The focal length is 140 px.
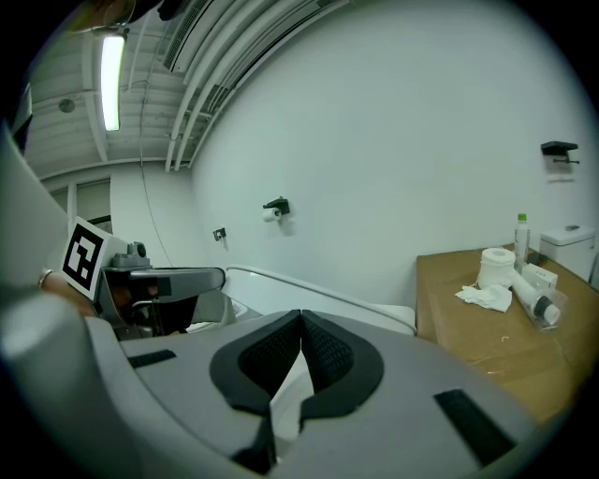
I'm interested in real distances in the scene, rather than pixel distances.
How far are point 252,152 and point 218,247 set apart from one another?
1434 millimetres

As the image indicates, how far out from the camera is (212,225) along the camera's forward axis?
1.89m

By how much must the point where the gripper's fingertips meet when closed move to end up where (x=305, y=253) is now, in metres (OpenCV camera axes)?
(0.044, 0.033, 0.872)

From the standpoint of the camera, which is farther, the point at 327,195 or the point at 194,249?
the point at 194,249

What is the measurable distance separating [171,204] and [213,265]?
1373mm

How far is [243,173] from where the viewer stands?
3.958 ft

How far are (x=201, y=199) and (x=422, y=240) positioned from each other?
2.76 m

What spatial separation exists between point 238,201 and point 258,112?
0.86 m

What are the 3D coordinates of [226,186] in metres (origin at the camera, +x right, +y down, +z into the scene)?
(-0.833, -0.617, 1.438)

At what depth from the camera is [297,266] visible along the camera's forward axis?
41.50 inches

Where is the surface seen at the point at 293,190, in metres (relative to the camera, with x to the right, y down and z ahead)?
(-0.046, -0.341, 0.919)

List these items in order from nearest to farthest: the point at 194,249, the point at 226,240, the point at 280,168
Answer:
the point at 280,168 → the point at 226,240 → the point at 194,249

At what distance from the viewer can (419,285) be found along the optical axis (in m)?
0.44

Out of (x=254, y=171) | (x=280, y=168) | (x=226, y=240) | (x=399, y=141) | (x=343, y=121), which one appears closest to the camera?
(x=399, y=141)

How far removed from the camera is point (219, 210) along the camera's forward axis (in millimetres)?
1655

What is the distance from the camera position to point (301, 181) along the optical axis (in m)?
0.87

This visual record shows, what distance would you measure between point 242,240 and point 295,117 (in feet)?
4.00

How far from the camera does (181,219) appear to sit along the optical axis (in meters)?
2.10

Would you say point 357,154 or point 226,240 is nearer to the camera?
point 357,154

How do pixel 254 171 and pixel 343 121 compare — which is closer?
pixel 343 121

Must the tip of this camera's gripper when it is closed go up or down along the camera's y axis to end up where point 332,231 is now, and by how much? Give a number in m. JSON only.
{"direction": "up", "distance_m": 0.108}

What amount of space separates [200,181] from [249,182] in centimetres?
147.9

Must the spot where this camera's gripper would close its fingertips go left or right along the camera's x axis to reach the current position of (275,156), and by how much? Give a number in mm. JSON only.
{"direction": "left", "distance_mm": 175}

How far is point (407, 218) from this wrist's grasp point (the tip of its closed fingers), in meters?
0.71

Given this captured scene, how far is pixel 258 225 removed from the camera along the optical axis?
1225mm

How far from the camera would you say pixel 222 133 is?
4.337 ft

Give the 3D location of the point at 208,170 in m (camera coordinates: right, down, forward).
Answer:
(-1.322, -1.009, 1.690)
